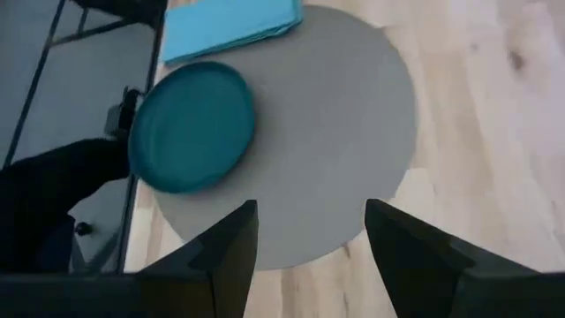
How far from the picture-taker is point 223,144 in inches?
15.23

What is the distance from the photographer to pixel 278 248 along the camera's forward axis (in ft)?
1.083

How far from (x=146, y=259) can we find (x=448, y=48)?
0.469 meters

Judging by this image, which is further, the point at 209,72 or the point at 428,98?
the point at 209,72

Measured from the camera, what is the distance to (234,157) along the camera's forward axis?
37.1 cm

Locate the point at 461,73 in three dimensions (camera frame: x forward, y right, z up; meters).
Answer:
(0.325, 0.203, 0.101)

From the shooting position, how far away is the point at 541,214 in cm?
26.2

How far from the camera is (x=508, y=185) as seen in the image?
0.909 ft

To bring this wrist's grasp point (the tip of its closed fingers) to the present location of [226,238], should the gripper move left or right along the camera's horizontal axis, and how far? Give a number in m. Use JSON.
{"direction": "left", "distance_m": 0.025}

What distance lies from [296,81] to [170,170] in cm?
21.3

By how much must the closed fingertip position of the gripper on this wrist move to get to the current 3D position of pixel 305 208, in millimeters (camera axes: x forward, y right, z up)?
(225, 15, -36)

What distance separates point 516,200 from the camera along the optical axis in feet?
0.891

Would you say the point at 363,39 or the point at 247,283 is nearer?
the point at 247,283

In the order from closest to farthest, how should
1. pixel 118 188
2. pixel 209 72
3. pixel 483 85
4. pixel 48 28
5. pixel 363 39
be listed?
1. pixel 483 85
2. pixel 363 39
3. pixel 209 72
4. pixel 118 188
5. pixel 48 28

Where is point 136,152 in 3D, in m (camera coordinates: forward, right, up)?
(0.411, -0.214, 0.013)

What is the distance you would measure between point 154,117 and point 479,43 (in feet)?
1.453

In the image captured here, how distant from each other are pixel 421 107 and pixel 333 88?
0.356 feet

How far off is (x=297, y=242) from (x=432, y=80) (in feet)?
0.803

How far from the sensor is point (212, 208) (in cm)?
37.4

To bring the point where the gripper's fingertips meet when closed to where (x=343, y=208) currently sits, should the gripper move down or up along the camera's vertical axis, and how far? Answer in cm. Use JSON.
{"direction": "down", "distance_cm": 3.4}

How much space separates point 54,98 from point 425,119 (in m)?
2.357

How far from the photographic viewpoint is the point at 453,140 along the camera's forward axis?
0.306 meters

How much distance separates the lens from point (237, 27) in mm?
437

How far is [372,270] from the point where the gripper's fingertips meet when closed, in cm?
22.1

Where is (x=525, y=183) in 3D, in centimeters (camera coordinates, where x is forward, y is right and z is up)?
(27.3, 23.3, -2.1)

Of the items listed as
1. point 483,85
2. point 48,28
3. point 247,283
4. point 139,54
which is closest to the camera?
point 247,283
